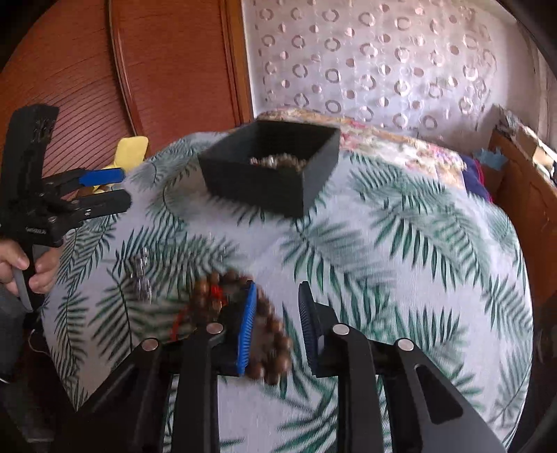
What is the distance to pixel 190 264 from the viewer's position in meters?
0.18

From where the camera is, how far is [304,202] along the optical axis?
0.19 metres

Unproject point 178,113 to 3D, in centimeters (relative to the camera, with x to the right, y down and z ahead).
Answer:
(-49.3, -60.4, 86.1)

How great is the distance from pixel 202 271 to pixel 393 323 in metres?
0.16

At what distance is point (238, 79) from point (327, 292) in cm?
143.1

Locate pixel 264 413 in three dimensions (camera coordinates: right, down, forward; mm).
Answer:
(-9, 111, 99)

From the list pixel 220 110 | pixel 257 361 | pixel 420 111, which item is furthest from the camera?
pixel 420 111

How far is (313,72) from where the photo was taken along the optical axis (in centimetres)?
155.0

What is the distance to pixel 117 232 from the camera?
0.23 metres

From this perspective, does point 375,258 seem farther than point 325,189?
No

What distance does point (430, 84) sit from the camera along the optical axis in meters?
1.10

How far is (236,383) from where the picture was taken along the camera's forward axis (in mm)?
115

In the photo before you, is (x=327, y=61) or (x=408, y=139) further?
(x=327, y=61)

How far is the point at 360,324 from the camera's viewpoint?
0.445ft

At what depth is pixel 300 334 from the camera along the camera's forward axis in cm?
13.6

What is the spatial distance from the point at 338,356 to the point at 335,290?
0.09 meters

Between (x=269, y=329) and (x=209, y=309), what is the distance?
46 millimetres
